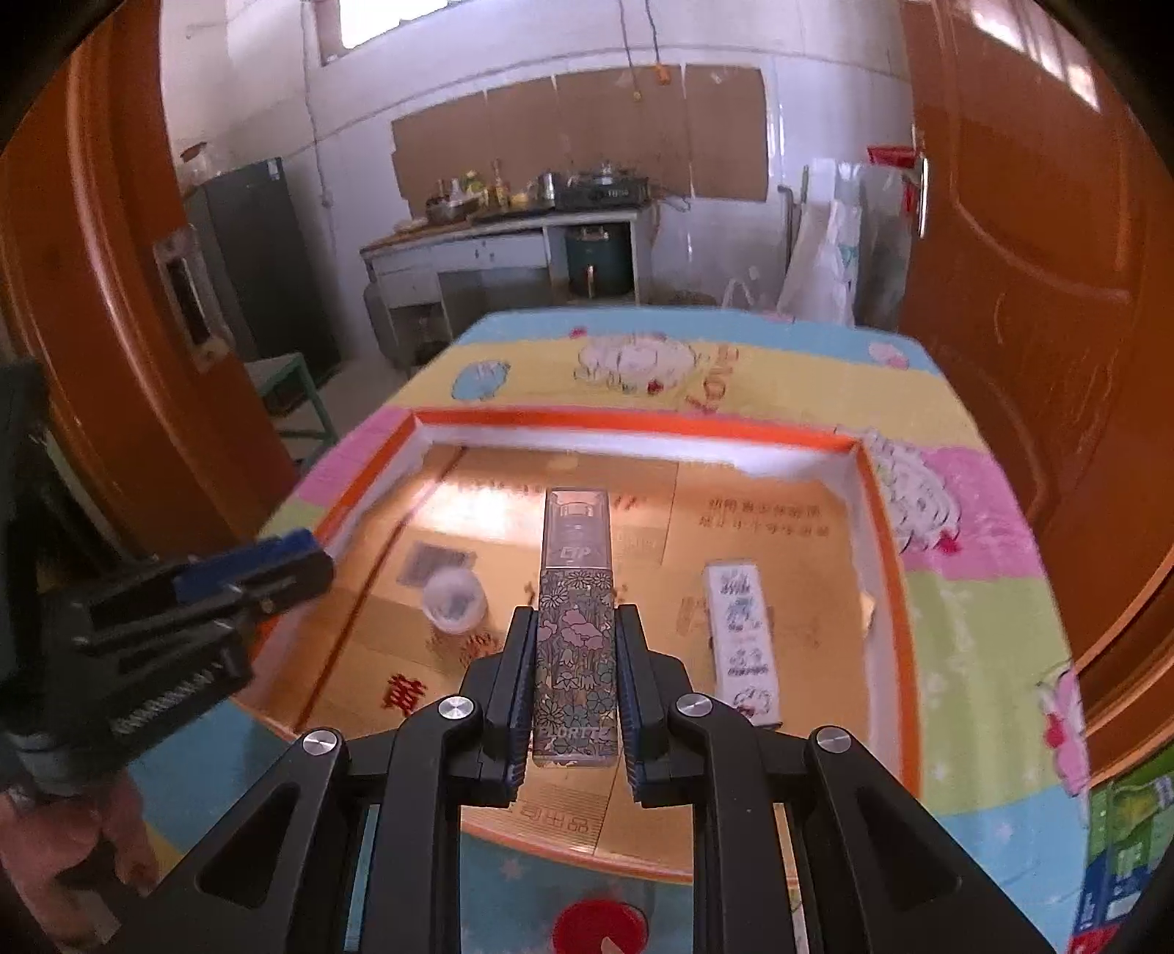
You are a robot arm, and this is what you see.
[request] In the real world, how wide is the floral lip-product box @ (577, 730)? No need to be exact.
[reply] 2cm
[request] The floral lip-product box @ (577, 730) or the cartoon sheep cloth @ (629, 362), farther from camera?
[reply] the cartoon sheep cloth
